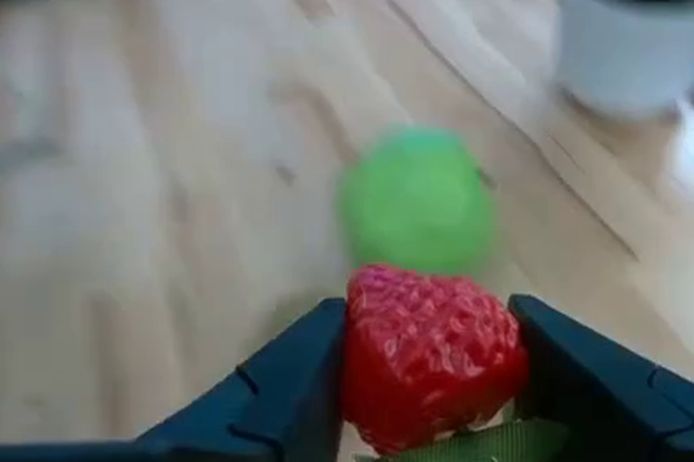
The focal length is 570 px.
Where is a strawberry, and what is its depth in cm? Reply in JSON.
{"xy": [436, 359], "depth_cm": 8.9}
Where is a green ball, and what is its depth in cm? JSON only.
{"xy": [417, 208], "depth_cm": 24.6}
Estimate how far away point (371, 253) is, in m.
0.26
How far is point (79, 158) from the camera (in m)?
0.40
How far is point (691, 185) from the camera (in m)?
0.32
